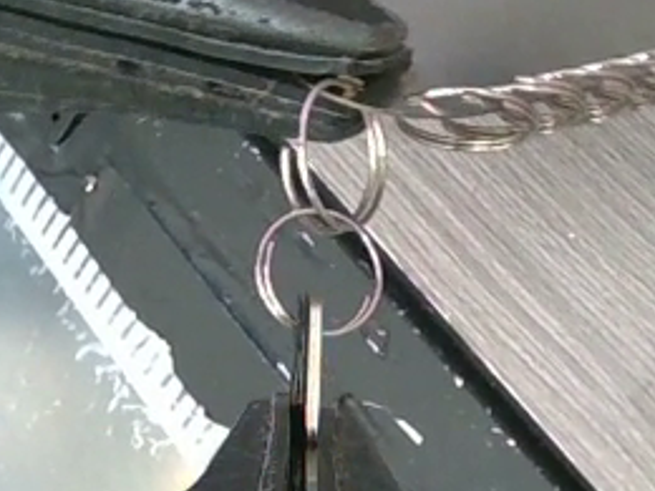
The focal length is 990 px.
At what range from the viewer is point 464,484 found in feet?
1.228

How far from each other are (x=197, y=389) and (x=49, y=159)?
0.488ft

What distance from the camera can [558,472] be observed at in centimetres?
35.8

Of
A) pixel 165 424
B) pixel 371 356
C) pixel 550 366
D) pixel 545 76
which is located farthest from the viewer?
pixel 165 424

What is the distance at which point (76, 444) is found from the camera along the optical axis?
1.595ft

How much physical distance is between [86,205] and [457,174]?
199 mm

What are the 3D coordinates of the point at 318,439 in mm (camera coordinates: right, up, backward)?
(-1, -25, -125)

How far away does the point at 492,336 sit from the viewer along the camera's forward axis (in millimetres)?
372

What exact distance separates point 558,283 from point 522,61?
8.15 inches

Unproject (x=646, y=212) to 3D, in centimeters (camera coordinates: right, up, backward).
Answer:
(11.1, 1.1, -34.4)

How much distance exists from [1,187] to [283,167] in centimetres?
19.2

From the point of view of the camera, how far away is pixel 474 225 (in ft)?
1.241

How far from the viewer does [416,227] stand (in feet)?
1.286

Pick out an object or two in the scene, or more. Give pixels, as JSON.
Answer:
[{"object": "chain", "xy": [648, 79]}]

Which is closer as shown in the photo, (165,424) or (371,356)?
(371,356)

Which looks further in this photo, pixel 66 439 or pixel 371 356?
pixel 66 439

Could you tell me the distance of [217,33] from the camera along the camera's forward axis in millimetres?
143

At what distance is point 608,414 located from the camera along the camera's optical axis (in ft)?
1.138
